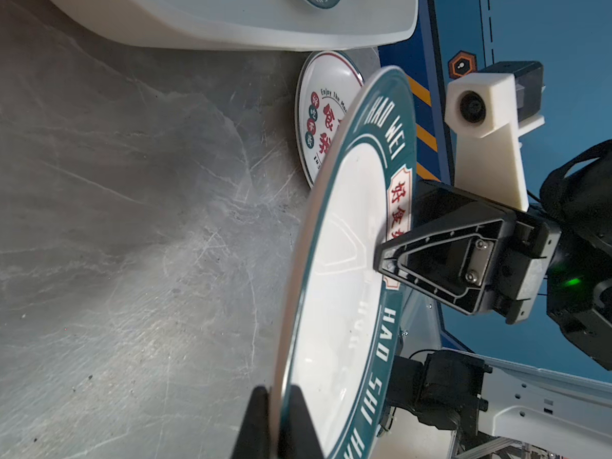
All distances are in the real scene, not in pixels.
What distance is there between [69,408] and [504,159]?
303 mm

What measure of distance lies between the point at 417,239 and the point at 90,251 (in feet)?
0.656

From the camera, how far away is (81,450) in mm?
208

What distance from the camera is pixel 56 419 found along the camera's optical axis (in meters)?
0.195

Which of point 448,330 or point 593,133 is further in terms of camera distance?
point 448,330

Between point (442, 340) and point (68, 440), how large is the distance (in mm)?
840

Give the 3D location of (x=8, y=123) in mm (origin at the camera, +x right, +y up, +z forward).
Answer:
(-160, 53, 169)

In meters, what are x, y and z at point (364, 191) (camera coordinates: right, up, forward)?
(0.027, 0.018, 0.170)

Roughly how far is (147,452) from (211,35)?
0.260 metres

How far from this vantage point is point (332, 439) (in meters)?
0.165

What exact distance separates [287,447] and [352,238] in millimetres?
107

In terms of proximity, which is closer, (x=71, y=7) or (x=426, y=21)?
(x=71, y=7)

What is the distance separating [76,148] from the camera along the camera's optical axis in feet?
0.648

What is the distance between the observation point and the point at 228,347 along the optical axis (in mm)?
307

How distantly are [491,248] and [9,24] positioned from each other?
0.298 metres

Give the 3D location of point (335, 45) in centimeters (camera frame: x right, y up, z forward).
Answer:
(2.2, 13.7, 27.0)

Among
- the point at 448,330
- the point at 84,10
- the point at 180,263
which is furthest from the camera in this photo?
the point at 448,330

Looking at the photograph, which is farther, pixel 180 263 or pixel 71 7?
pixel 180 263

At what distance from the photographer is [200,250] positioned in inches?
10.89

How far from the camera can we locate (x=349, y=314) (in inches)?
7.15

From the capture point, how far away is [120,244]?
22.3 cm

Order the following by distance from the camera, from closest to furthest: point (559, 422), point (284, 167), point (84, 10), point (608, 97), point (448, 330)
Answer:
point (84, 10) → point (284, 167) → point (559, 422) → point (608, 97) → point (448, 330)

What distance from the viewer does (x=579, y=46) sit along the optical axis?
51.8 centimetres
